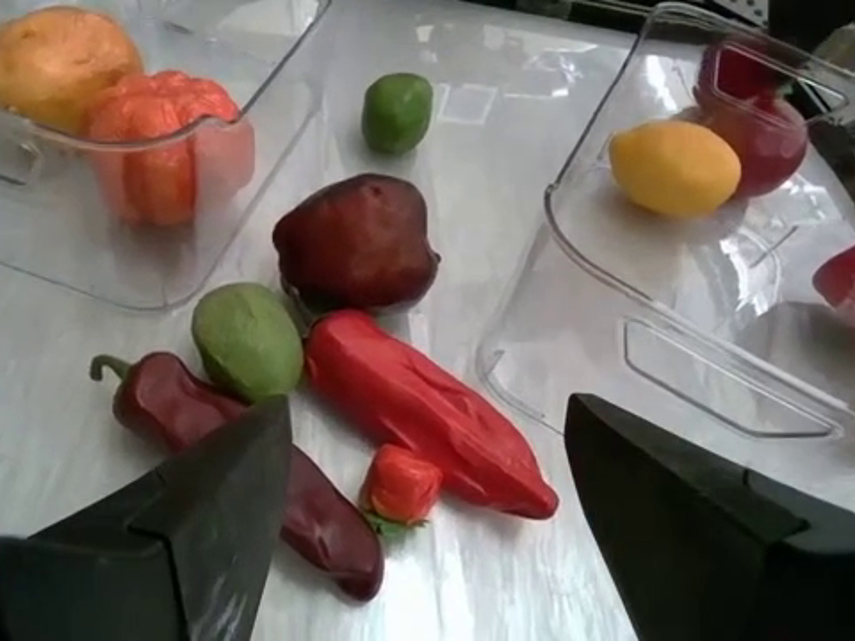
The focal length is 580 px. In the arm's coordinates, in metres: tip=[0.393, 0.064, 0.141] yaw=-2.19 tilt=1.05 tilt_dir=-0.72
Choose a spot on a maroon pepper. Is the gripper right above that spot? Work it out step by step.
Maroon pepper: at (323, 522)
Going straight down, the gripper lands at: (339, 603)
Gap right in the picture ≈ -0.010 m
Gap up in the picture ≈ 0.020 m
Picture right, in the arm's axes = (cos(yaw), sin(yaw)) = (cos(-2.19), sin(-2.19)) = (-0.580, -0.814)
Picture up, in the arm's axes = (-sin(yaw), cos(yaw)) = (0.814, -0.580)
Move = gap right × picture right + gap up × picture up = -0.010 × (-0.580, -0.814) + 0.020 × (0.814, -0.580) = (0.022, -0.003) m
New position = tip + move = (0.393, 0.064) + (0.022, -0.003) = (0.415, 0.061) m
Length of the move = √(0.022² + (-0.003)²) = 0.022 m
Lined up (within 0.02 m)? 0.022 ≥ 0.02, so no
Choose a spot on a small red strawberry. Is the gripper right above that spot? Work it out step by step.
Small red strawberry: at (401, 485)
Going straight down, the gripper lands at: (339, 603)
Gap right in the picture ≈ 0.020 m
Gap up in the picture ≈ 0.038 m
Picture right, in the arm's axes = (cos(yaw), sin(yaw)) = (cos(-2.19), sin(-2.19)) = (-0.580, -0.814)
Picture up, in the arm's axes = (-sin(yaw), cos(yaw)) = (0.814, -0.580)
Move = gap right × picture right + gap up × picture up = 0.020 × (-0.580, -0.814) + 0.038 × (0.814, -0.580) = (0.019, -0.038) m
New position = tip + move = (0.393, 0.064) + (0.019, -0.038) = (0.412, 0.026) m
Length of the move = √(0.019² + (-0.038)²) = 0.042 m
Lined up (within 0.02 m)? 0.042 ≥ 0.02, so no
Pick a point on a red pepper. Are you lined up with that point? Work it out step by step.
Red pepper: at (423, 406)
Going straight down, the gripper lands at: (339, 603)
Gap right in the picture ≈ 0.028 m
Gap up in the picture ≈ 0.071 m
Picture right, in the arm's axes = (cos(yaw), sin(yaw)) = (cos(-2.19), sin(-2.19)) = (-0.580, -0.814)
Picture up, in the arm's axes = (-sin(yaw), cos(yaw)) = (0.814, -0.580)
Move = gap right × picture right + gap up × picture up = 0.028 × (-0.580, -0.814) + 0.071 × (0.814, -0.580) = (0.042, -0.064) m
New position = tip + move = (0.393, 0.064) + (0.042, -0.064) = (0.435, 0.000) m
Length of the move = √(0.042² + (-0.064)²) = 0.077 m
Lined up (within 0.02 m)? 0.077 ≥ 0.02, so no
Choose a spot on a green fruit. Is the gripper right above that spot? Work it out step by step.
Green fruit: at (248, 339)
Going straight down, the gripper lands at: (339, 603)
Gap right in the picture ≈ -0.045 m
Gap up in the picture ≈ 0.086 m
Picture right, in the arm's axes = (cos(yaw), sin(yaw)) = (cos(-2.19), sin(-2.19)) = (-0.580, -0.814)
Picture up, in the arm's axes = (-sin(yaw), cos(yaw)) = (0.814, -0.580)
Move = gap right × picture right + gap up × picture up = -0.045 × (-0.580, -0.814) + 0.086 × (0.814, -0.580) = (0.096, -0.013) m
New position = tip + move = (0.393, 0.064) + (0.096, -0.013) = (0.489, 0.051) m
Length of the move = √(0.096² + (-0.013)²) = 0.097 m
Lined up (within 0.02 m)? 0.097 ≥ 0.02, so no
